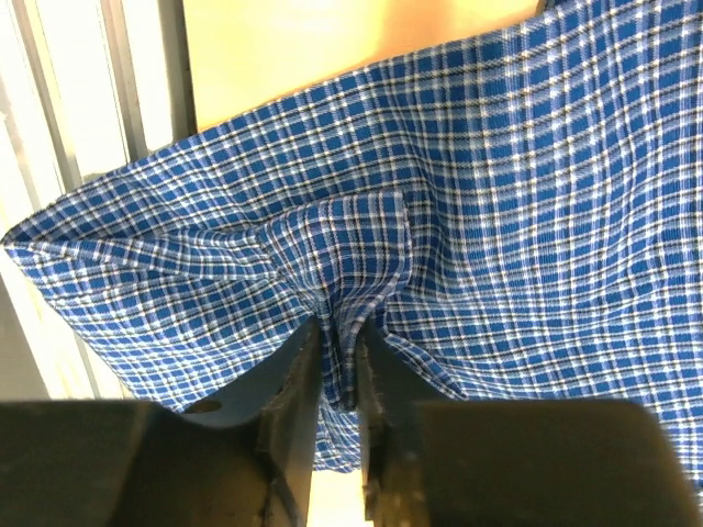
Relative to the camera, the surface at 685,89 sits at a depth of 0.116 meters.
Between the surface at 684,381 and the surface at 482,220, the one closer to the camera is the surface at 482,220.
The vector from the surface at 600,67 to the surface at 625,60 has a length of 0.007 meters.
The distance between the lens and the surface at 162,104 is 0.143 meters.
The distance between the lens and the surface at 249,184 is 0.141 meters.
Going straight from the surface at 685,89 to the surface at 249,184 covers 0.128 meters.
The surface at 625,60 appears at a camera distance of 0.114 meters.
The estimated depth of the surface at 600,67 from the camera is 0.114 meters.
